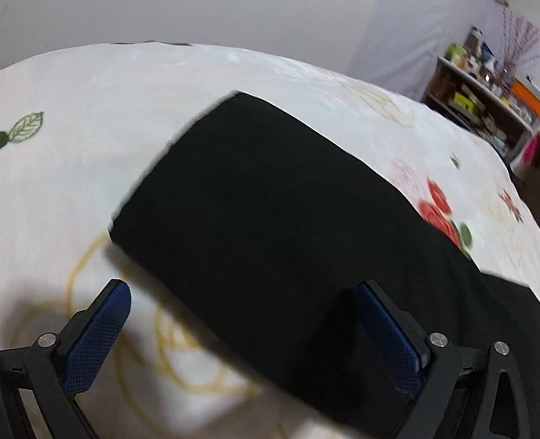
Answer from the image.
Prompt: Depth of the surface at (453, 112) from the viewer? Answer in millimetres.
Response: Roughly 1258 mm

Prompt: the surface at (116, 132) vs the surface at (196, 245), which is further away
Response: The surface at (116, 132)

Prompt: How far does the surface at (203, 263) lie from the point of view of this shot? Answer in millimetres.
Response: Roughly 99 mm

